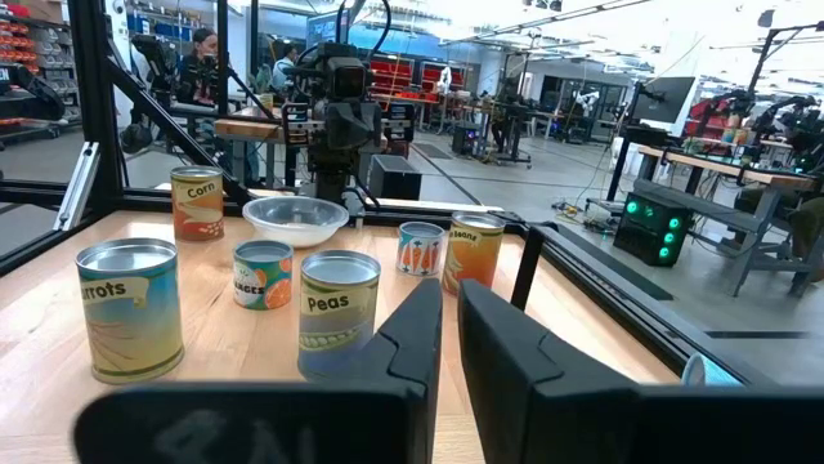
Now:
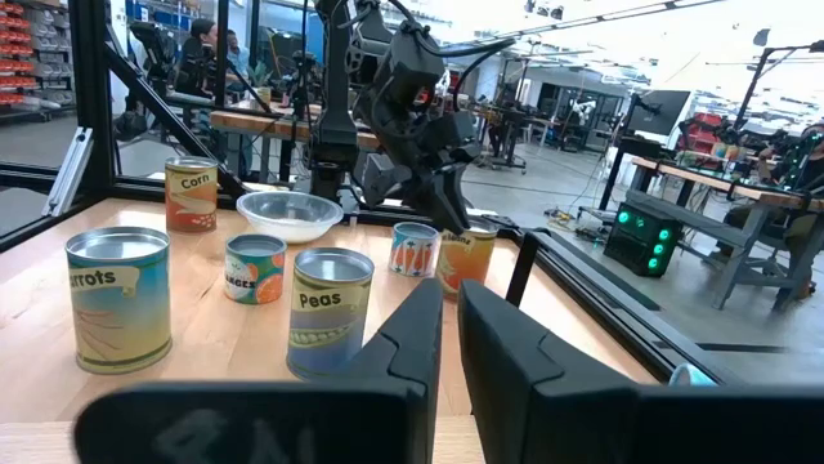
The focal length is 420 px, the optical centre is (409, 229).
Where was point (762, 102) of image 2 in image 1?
[770, 84]
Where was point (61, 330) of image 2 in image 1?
[75, 343]
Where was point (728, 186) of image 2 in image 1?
[737, 171]
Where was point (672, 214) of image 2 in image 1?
[681, 202]
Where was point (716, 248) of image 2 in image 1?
[728, 234]
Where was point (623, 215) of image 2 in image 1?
[632, 205]
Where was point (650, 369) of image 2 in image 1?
[664, 359]
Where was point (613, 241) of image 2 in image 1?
[622, 232]
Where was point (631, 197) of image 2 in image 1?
[639, 187]
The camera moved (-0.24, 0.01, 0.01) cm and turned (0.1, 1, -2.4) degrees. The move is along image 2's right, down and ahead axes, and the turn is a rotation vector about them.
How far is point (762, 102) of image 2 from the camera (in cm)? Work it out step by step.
Same point in image 1: (770, 84)
Lens distortion: small
With the camera's turn undone = (770, 84) rotated by (-0.1, -1, 2.4) degrees = (763, 102)
Shift in x = 763 - 762 = 1 px, too small to triangulate
Depth ≈ 374.3 cm
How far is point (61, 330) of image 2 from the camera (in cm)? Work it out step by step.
Same point in image 1: (75, 343)
Lens distortion: small
With the camera's turn undone = (75, 343) rotated by (-0.1, -1, 2.4) degrees = (58, 331)
Shift in x = 58 - 61 = -3 px, too small to triangulate
Depth ≈ 35.8 cm
